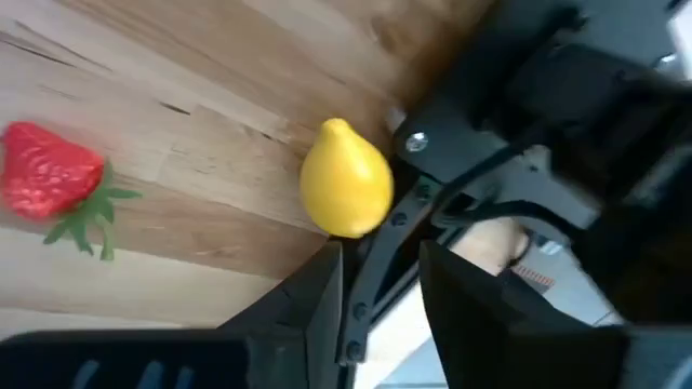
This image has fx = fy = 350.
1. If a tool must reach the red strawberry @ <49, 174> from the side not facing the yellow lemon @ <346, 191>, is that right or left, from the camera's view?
left
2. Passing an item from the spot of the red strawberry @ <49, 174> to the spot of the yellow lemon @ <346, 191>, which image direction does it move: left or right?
right
